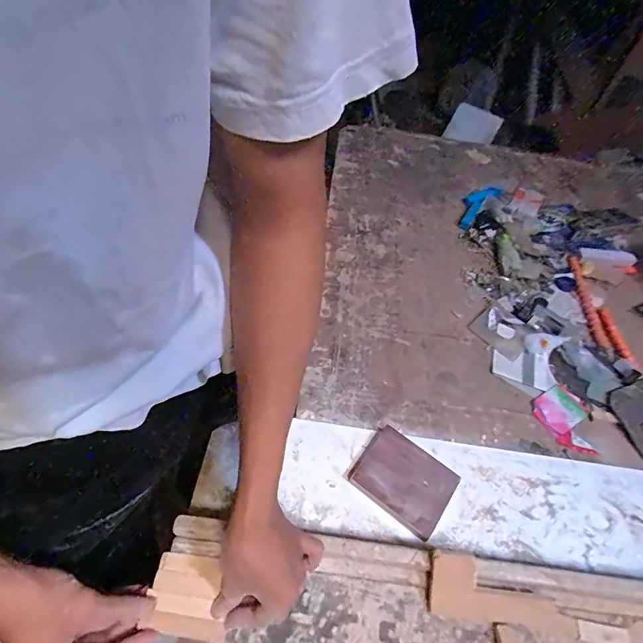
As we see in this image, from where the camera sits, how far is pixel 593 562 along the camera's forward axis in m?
0.47

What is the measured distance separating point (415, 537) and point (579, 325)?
0.46 metres

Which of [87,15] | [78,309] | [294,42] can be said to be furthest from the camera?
[78,309]

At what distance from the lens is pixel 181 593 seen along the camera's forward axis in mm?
412

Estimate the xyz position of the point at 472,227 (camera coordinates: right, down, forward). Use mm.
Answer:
(304, -189, 810)

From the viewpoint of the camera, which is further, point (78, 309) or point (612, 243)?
point (612, 243)

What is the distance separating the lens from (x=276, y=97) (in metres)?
0.20

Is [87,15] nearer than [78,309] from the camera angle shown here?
Yes

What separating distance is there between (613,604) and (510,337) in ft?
1.19

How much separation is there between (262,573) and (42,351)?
25.7 centimetres

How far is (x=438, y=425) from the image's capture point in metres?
0.57

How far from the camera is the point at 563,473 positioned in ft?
1.77

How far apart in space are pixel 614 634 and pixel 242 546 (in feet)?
1.34

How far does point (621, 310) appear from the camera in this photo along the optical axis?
73.7 centimetres

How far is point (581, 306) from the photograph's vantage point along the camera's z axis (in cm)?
72.6

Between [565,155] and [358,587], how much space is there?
976 millimetres

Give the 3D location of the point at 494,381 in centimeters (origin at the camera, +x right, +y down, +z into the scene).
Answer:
(26.8, 9.3, 62.4)

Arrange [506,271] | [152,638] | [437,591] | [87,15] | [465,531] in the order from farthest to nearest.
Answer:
1. [506,271]
2. [465,531]
3. [437,591]
4. [152,638]
5. [87,15]

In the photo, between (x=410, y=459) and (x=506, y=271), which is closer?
(x=410, y=459)

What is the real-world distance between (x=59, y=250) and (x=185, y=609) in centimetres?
38.1

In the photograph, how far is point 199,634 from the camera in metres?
0.40

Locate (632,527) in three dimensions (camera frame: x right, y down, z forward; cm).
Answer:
(38.9, 25.8, 50.4)

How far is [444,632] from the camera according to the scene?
16.51 inches
